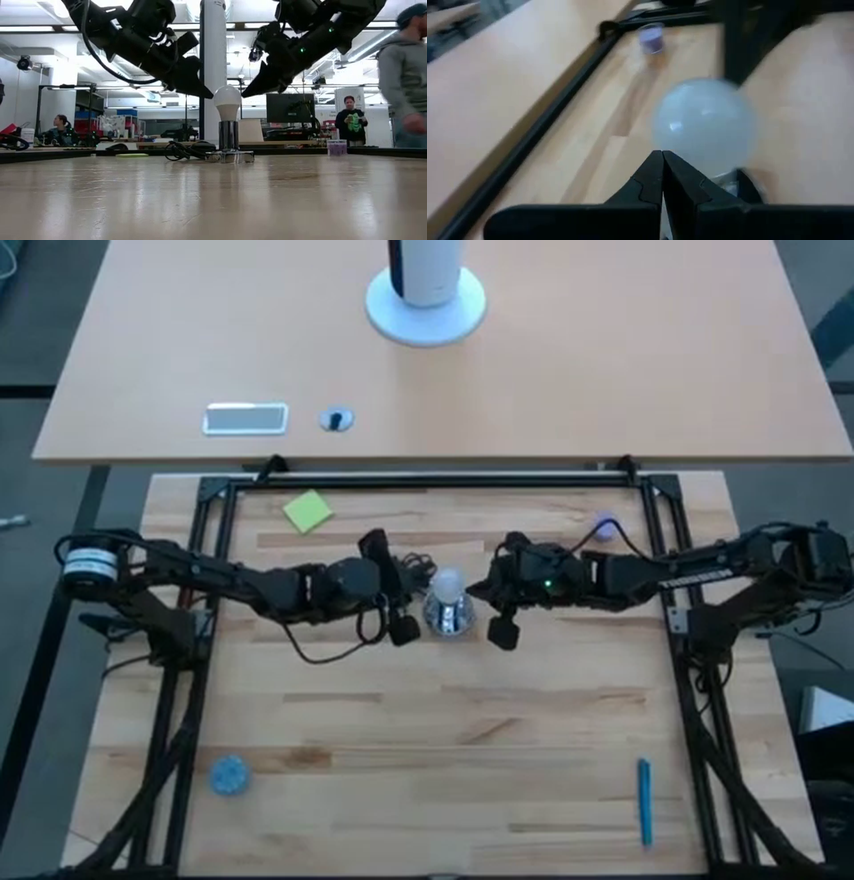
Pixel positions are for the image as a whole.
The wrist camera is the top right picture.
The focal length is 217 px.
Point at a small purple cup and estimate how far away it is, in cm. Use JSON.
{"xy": [651, 36], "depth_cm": 43.1}
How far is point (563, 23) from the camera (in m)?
0.716
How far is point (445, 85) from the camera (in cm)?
61.4
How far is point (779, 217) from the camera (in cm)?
3.5
